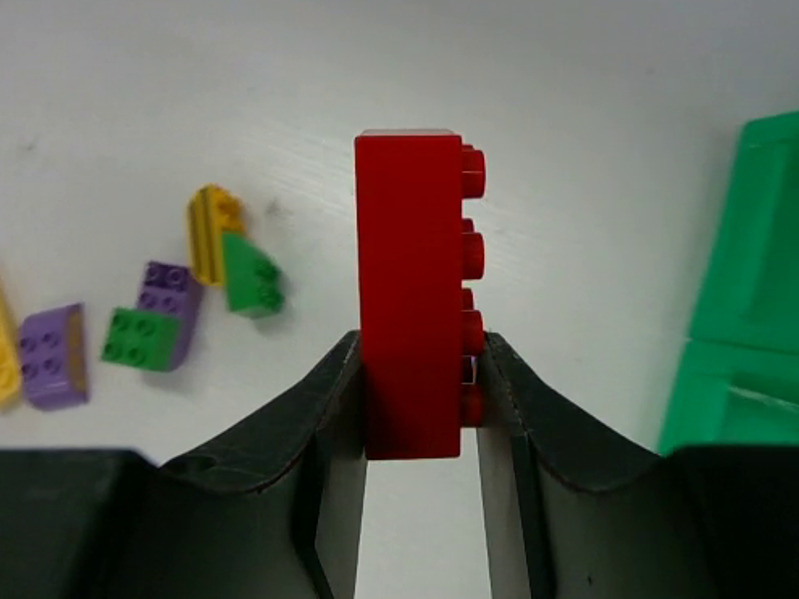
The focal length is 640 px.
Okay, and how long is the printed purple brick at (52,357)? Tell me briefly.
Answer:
Best guess, 6.0 centimeters.
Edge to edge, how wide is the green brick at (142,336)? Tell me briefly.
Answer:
My estimate is 3.7 centimeters.
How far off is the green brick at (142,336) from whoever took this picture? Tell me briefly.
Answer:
Its depth is about 35.2 centimeters.
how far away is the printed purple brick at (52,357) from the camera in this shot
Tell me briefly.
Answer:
Somewhere near 37.5 centimeters.
